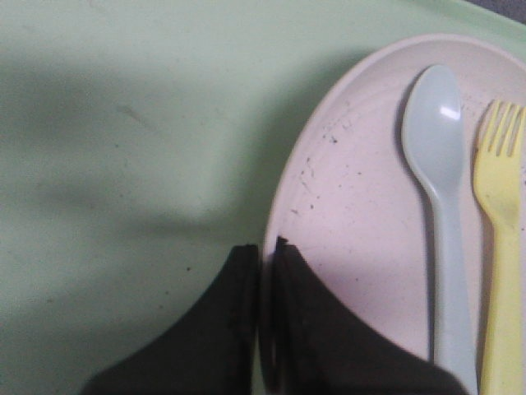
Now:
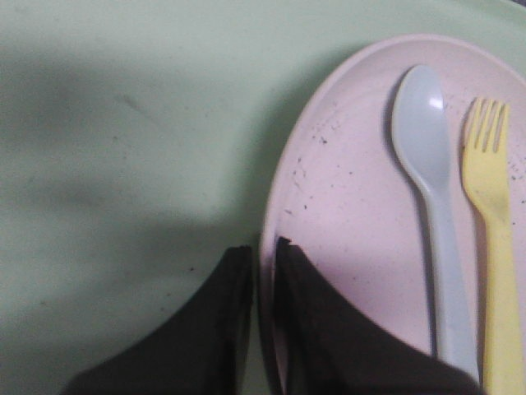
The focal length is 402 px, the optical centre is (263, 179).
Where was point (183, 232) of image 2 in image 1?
[181, 234]
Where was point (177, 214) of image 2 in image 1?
[174, 217]
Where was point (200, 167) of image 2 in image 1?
[197, 172]
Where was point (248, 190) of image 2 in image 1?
[243, 194]
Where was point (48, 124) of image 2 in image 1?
[53, 133]
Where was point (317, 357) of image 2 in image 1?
on the gripper
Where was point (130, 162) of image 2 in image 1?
[129, 168]
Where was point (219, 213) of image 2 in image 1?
[214, 216]
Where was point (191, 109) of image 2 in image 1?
[187, 118]
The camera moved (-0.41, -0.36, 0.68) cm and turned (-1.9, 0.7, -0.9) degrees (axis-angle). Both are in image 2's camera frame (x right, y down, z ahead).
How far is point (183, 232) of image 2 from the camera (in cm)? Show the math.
Same point in image 1: (181, 234)
Lens distortion: small
Without the rotation = (181, 234) rotated by (1.9, -0.7, 0.9) degrees = (175, 219)
Parallax in y = 219 - 232 = -13 px
Pixels from centre = 219 - 179 = 40 px
Depth = (focal length · move down - pixels from centre · move ahead) / parallax = (402 · (-0.36) - 40 · 0.68) / (-13) = (-144.72 - 27.2) / (-13) = -171.92 / (-13) = 13.2 cm
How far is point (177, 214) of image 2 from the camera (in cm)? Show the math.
Same point in image 1: (174, 217)
Lens distortion: small
Without the rotation = (174, 217) rotated by (1.9, -0.7, 0.9) degrees = (169, 202)
Parallax in y = 202 - 214 = -12 px
Pixels from centre = 202 - 179 = 23 px
Depth = (focal length · move down - pixels from centre · move ahead) / parallax = (402 · (-0.36) - 23 · 0.68) / (-12) = (-144.72 - 15.64) / (-12) = -160.36 / (-12) = 13.4 cm
